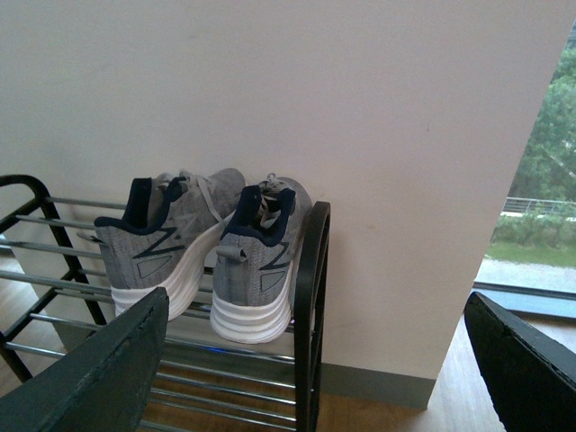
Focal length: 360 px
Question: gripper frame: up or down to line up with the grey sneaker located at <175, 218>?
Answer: down

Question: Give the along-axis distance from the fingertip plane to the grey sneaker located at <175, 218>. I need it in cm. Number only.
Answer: 26.8

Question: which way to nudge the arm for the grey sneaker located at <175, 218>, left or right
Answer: left

